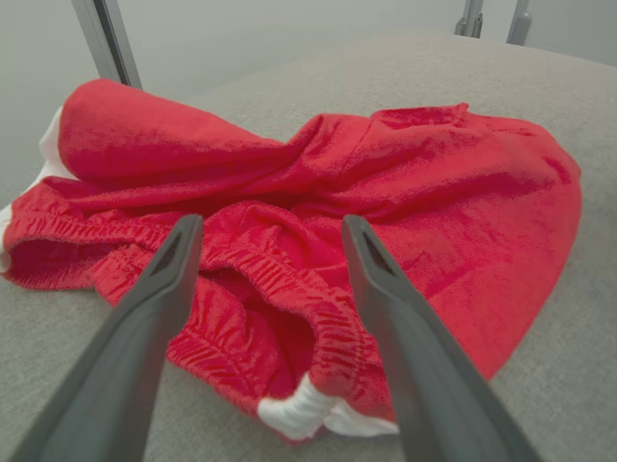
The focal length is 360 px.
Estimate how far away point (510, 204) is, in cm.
19.0
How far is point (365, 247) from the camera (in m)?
0.091
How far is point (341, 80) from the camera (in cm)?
40.1
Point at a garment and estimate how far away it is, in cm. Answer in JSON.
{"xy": [459, 179], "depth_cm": 18.4}
